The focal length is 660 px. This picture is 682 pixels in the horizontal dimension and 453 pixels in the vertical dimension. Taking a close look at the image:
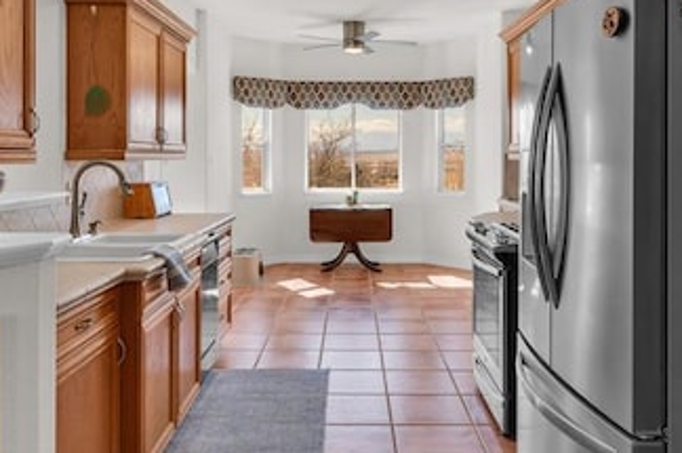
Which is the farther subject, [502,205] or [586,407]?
[502,205]

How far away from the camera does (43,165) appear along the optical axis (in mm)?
3189

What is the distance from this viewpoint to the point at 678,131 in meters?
1.40

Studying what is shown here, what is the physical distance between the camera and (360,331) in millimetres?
4938

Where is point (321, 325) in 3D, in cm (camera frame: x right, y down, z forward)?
(-15, 73, 511)

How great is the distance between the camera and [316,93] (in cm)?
738

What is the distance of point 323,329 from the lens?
4998 millimetres

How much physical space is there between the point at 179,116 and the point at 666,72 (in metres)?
3.64

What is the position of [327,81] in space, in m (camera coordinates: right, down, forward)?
(-0.15, -1.68, 7.44)

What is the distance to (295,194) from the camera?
25.1 feet

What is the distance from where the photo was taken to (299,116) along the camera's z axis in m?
7.60

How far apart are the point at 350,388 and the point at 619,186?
261 cm

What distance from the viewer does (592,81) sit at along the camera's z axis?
1554 millimetres

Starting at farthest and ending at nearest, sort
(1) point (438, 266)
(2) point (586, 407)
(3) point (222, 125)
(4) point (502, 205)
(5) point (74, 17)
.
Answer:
(1) point (438, 266)
(3) point (222, 125)
(4) point (502, 205)
(5) point (74, 17)
(2) point (586, 407)

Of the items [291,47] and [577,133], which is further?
[291,47]

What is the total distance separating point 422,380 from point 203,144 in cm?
297

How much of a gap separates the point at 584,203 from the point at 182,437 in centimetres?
226

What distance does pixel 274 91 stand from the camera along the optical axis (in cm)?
726

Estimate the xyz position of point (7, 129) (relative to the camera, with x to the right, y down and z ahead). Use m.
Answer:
(-1.07, -0.32, 2.11)

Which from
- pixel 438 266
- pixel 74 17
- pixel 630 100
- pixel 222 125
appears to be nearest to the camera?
pixel 630 100

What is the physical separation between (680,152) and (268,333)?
3829 mm

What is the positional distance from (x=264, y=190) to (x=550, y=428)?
5881 millimetres
